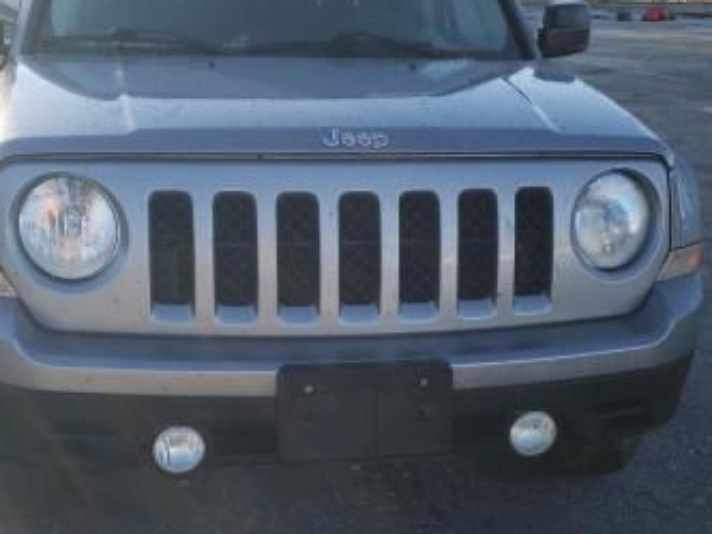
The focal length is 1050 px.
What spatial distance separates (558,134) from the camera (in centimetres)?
250

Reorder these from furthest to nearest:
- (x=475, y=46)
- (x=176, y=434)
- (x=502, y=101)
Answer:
1. (x=475, y=46)
2. (x=502, y=101)
3. (x=176, y=434)

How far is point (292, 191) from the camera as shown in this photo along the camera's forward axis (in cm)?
230

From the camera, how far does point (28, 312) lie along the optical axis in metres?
2.33

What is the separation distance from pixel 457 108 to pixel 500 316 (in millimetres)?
563

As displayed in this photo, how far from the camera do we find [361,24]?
3.49 metres

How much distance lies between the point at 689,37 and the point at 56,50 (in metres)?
17.4

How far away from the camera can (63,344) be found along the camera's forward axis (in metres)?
2.29

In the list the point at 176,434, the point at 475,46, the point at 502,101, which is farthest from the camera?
the point at 475,46

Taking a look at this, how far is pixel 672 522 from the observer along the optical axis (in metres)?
3.02

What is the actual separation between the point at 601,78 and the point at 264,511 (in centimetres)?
1090

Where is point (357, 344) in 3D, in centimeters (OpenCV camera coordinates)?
(0, 17, 234)

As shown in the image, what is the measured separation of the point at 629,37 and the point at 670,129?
9862 millimetres

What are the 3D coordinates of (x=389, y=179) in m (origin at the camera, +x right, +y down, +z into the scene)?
(0.07, -0.20, 2.34)

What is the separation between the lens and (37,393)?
224 centimetres

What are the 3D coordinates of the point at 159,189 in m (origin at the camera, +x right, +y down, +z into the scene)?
(-0.43, -0.17, 2.28)

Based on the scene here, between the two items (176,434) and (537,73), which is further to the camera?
(537,73)

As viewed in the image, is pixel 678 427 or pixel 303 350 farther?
pixel 678 427

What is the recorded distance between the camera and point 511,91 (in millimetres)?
2895

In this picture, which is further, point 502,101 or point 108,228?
point 502,101

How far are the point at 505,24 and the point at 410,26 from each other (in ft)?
1.23

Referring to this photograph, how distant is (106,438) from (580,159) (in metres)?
1.26

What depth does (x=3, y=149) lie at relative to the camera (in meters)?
2.33
